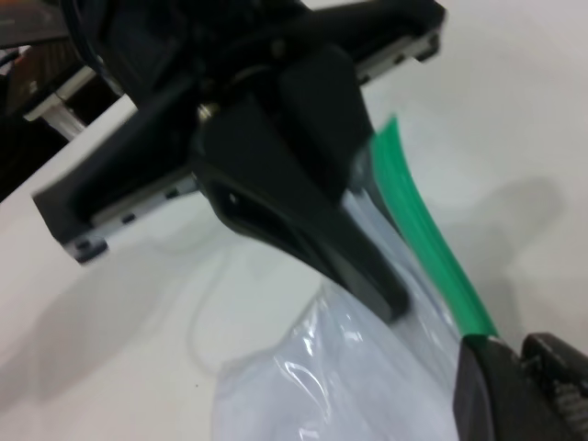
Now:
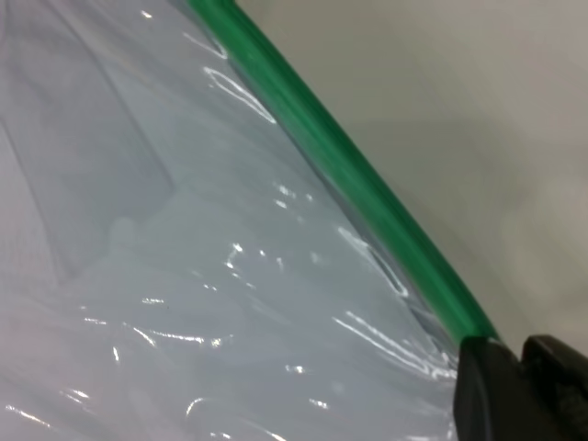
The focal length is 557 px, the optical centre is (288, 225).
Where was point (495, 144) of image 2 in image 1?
out of view
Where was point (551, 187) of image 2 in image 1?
out of view
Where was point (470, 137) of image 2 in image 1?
out of view
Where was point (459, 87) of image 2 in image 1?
out of view
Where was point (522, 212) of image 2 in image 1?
out of view
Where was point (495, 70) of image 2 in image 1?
out of view
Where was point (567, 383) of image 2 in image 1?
on the gripper
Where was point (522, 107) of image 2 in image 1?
out of view
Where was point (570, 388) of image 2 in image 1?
on the gripper
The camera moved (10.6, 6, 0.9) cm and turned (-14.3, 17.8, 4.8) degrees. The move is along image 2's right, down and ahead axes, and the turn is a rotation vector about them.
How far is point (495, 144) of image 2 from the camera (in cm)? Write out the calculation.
Match in image 1: out of view, so can't triangulate
Estimated depth ≈ 17.7 cm
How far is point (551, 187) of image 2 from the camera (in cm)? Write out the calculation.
Match in image 1: out of view, so can't triangulate
Estimated depth ≈ 16.9 cm
